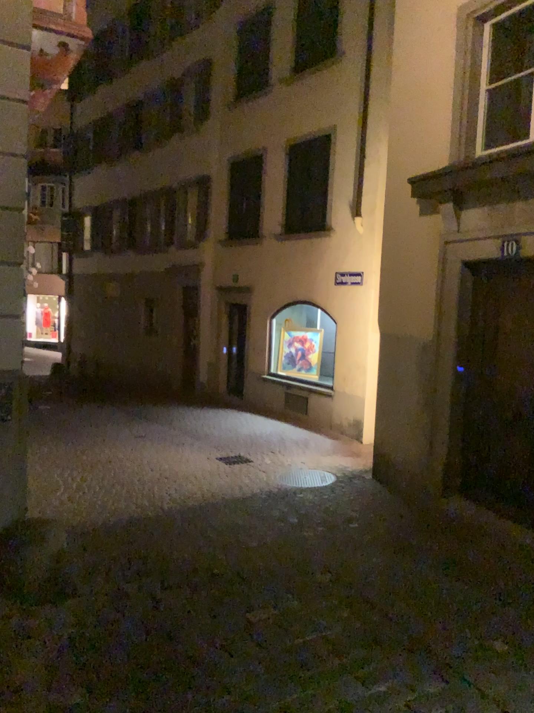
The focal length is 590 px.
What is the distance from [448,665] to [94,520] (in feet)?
10.1

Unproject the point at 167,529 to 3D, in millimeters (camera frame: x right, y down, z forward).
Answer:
(-801, 1457, 4809)

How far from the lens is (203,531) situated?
4.78 m

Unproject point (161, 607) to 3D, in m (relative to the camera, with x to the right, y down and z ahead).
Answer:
(-0.62, 1.52, 3.50)

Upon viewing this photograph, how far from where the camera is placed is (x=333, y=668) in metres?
2.88

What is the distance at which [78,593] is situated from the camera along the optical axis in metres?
3.64

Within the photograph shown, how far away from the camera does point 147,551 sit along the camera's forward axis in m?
4.37

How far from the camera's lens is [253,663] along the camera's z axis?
2904 mm

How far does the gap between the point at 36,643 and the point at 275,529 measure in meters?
2.22

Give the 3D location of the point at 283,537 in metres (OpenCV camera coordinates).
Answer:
(0.14, 1.48, 4.68)

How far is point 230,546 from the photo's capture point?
4.50m

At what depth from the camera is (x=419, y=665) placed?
2934 millimetres

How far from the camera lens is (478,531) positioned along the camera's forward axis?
190 inches

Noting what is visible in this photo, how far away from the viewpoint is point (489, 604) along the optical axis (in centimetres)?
362

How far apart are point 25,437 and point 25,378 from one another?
36 cm
